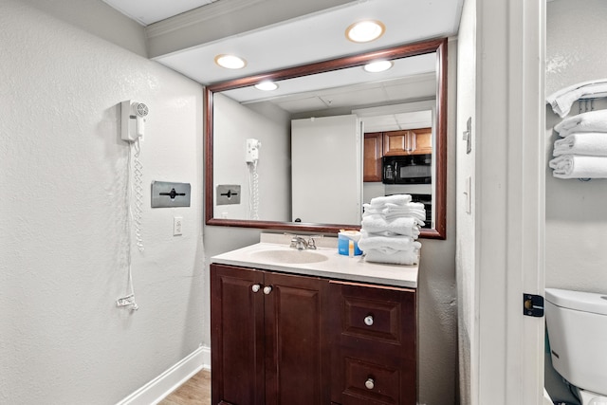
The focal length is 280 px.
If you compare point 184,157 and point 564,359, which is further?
point 184,157

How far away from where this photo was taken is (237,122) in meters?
1.99

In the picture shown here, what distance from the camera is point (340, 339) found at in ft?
3.87

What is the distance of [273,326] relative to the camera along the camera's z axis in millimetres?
1322

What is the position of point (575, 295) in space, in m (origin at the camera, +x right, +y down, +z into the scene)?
(1.23, 0.42, 1.25)

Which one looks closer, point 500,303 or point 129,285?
point 500,303

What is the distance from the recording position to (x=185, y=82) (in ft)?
6.11

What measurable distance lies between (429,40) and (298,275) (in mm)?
1341

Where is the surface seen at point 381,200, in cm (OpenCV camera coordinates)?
(38, -1, 136)

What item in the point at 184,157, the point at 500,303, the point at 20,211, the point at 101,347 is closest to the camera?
the point at 500,303

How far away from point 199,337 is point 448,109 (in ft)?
7.04

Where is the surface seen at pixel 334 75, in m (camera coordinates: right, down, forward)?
(0.18, -0.76, 1.66)

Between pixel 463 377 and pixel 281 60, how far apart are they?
1.86 meters

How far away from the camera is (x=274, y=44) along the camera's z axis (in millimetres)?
1507

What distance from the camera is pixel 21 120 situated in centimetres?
111

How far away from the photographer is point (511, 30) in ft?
2.40

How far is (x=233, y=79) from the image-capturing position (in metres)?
1.92

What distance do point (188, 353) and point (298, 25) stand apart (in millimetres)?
2111

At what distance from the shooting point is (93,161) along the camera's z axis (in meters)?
1.36

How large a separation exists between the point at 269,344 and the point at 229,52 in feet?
5.23

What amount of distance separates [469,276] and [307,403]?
90 cm

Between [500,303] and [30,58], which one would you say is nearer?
[500,303]

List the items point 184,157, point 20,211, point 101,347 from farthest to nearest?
point 184,157, point 101,347, point 20,211
